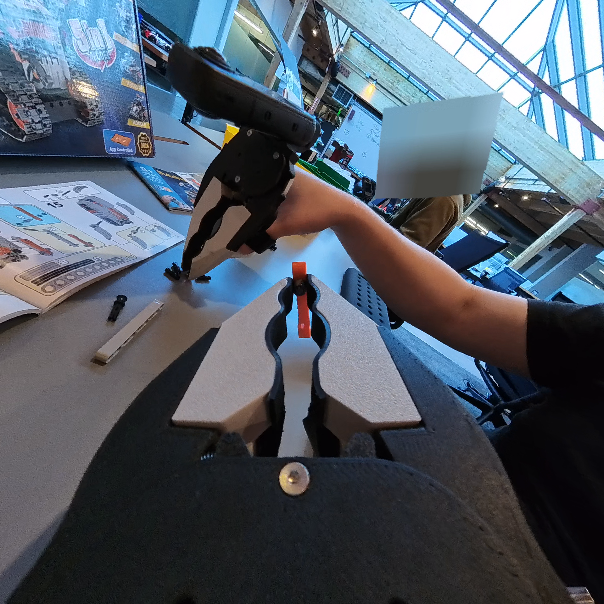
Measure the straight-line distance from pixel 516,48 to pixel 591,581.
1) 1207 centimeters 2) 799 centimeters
2) 799 centimeters
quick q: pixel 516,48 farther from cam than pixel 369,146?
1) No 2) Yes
2) Yes
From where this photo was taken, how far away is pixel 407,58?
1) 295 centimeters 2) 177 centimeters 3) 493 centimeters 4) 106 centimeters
3) 493 centimeters
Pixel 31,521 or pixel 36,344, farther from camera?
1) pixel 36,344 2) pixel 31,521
1) pixel 36,344
